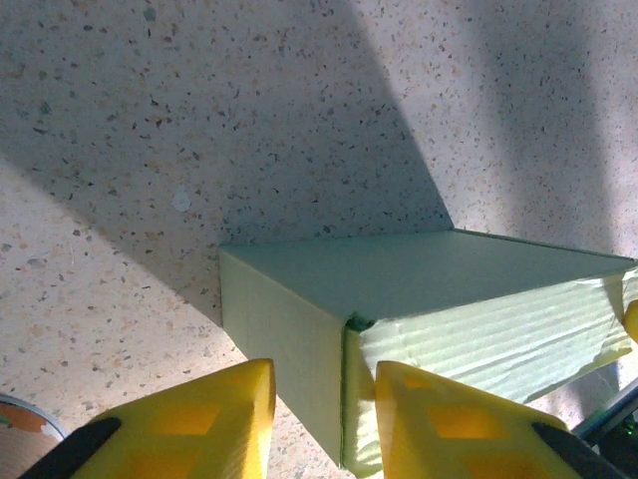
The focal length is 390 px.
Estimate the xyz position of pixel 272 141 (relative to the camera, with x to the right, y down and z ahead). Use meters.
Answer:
(-0.021, -0.045, 0.177)

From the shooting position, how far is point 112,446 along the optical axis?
5.6 cm

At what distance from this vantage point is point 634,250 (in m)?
0.383

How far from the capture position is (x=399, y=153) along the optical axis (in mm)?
215

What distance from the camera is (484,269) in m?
0.140

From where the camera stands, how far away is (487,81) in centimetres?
24.1

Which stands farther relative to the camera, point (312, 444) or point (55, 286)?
point (312, 444)

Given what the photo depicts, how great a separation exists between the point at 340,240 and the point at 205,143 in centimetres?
7.9

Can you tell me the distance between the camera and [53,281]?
14.3 centimetres

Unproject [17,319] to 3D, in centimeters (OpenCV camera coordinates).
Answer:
(-11.0, 2.9, 14.0)

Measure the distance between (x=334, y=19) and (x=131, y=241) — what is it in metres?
0.137

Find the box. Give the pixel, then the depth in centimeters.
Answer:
(419, 274), 13.2 centimeters

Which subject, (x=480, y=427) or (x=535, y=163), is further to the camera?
(x=535, y=163)

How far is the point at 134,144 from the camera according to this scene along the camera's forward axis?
0.150 metres

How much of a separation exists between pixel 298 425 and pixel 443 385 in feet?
0.520

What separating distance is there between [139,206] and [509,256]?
154 millimetres

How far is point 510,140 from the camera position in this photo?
0.261m
